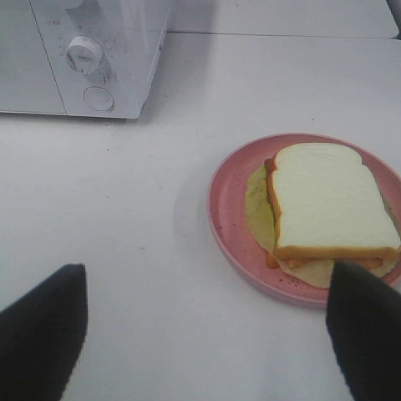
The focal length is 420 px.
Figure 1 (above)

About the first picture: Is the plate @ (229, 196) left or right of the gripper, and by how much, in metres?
right by 0.030 m
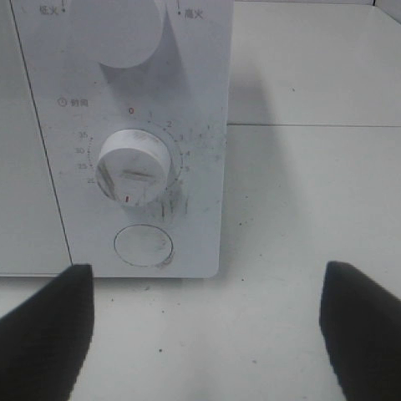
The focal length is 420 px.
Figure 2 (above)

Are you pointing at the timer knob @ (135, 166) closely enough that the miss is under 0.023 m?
no
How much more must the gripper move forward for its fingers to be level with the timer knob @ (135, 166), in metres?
0.095 m
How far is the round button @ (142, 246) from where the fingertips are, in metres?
0.143 m
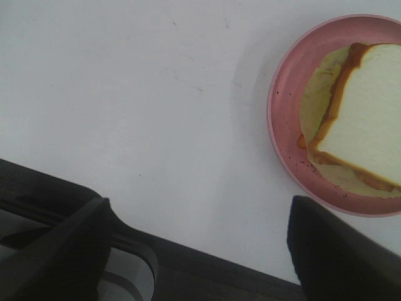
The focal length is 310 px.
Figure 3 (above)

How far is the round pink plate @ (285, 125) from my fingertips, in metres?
0.244 m
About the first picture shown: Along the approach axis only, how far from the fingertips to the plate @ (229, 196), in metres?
0.309 m
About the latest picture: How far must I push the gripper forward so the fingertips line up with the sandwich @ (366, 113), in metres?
0.183 m
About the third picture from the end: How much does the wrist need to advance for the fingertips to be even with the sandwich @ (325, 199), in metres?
0.253 m
